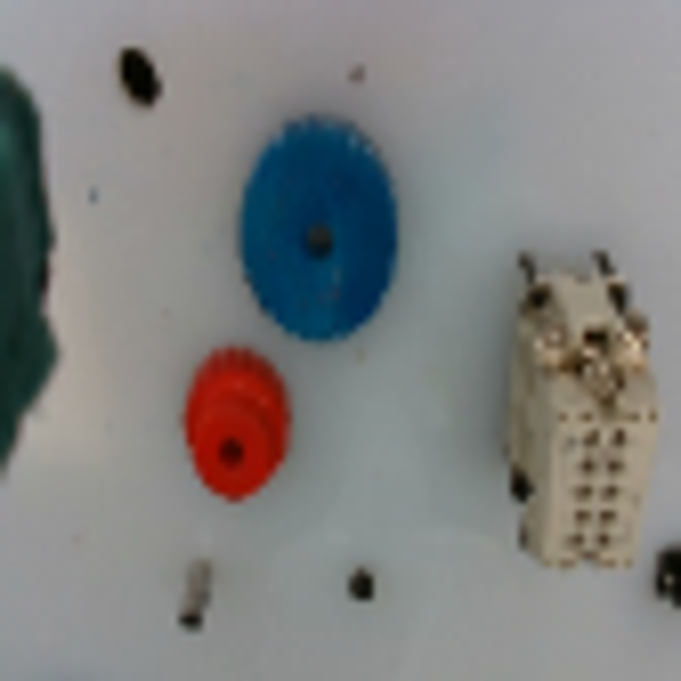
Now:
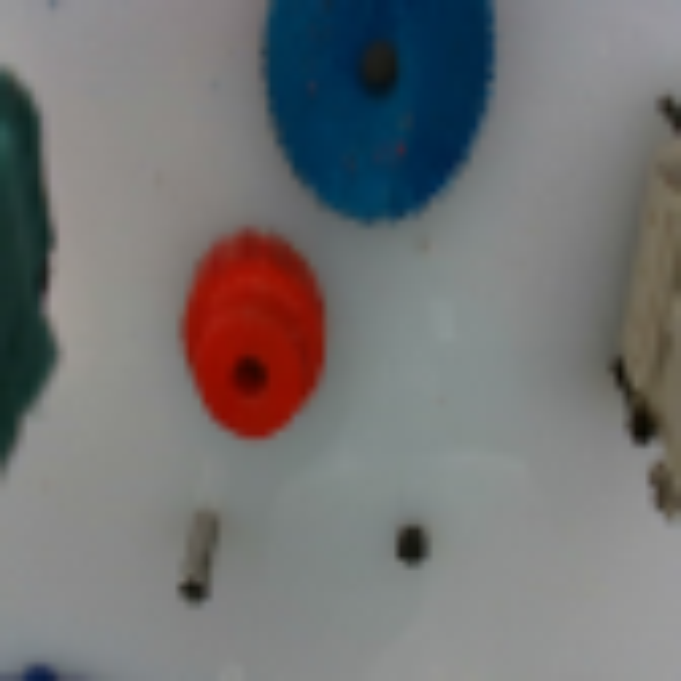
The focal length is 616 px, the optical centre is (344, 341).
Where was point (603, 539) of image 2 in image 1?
out of view
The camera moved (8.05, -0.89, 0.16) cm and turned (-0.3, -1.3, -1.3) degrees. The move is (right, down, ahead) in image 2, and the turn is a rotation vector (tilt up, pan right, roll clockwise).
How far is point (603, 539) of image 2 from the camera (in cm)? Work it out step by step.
In image 1: out of view, so can't triangulate
Depth ≈ 28.3 cm
